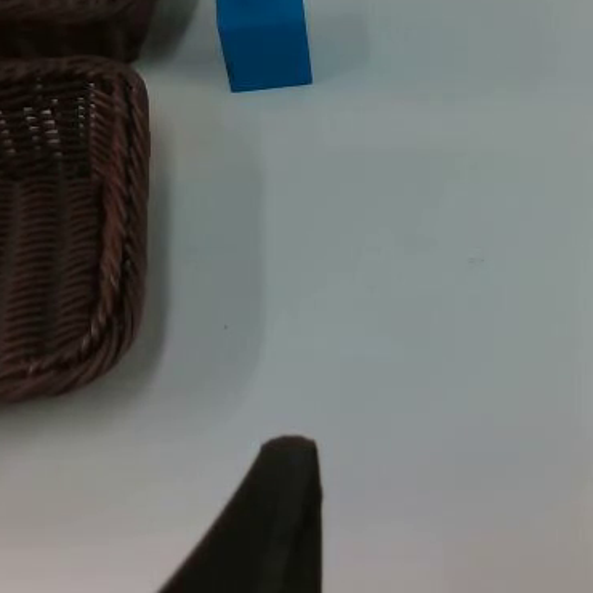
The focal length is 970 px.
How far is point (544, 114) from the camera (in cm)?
54.9
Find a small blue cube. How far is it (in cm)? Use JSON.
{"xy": [260, 7], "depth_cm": 54.5}
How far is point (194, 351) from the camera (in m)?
0.460
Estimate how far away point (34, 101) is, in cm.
50.1
